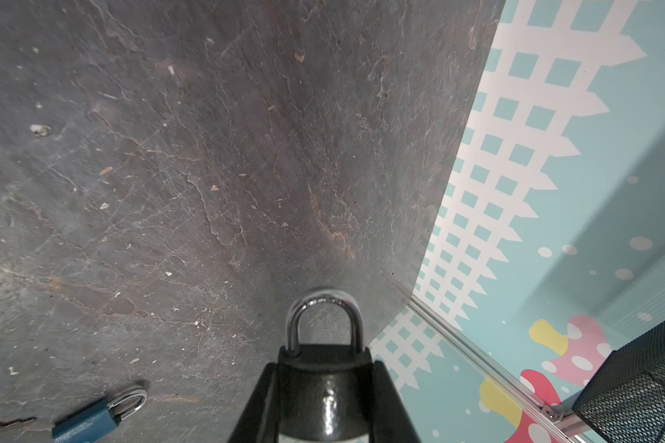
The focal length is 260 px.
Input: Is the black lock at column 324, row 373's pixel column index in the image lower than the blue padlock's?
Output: No
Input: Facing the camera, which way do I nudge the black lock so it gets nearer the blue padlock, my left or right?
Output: Right
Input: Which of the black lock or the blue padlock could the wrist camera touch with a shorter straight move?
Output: The black lock
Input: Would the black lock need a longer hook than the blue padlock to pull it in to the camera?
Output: No
